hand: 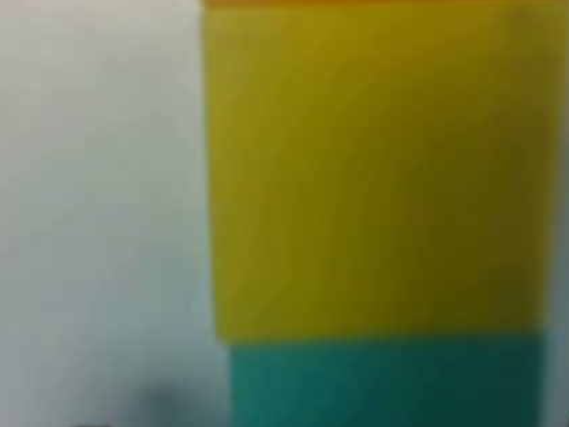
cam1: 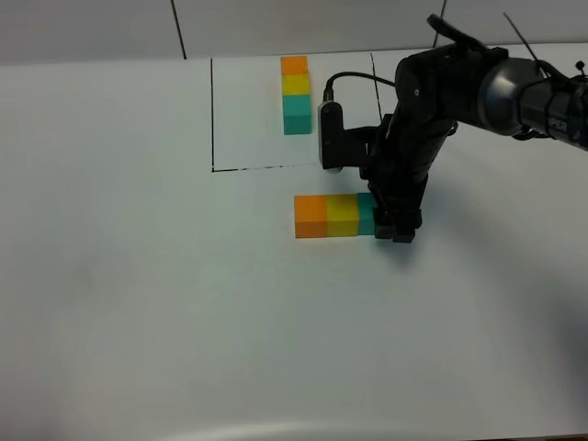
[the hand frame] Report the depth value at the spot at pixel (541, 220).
136 mm.
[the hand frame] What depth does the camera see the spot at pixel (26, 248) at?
134 mm.
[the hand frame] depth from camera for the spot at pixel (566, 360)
142 mm.
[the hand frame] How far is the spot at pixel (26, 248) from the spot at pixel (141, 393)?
30 mm.
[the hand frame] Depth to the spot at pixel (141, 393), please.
137 mm.
